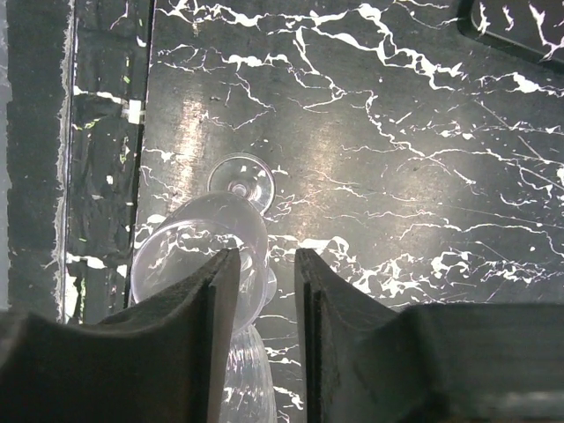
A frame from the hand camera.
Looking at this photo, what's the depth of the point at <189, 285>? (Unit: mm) 96 millimeters.
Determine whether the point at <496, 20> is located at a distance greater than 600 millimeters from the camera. No.
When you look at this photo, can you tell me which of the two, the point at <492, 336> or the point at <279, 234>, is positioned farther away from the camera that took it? The point at <279, 234>.
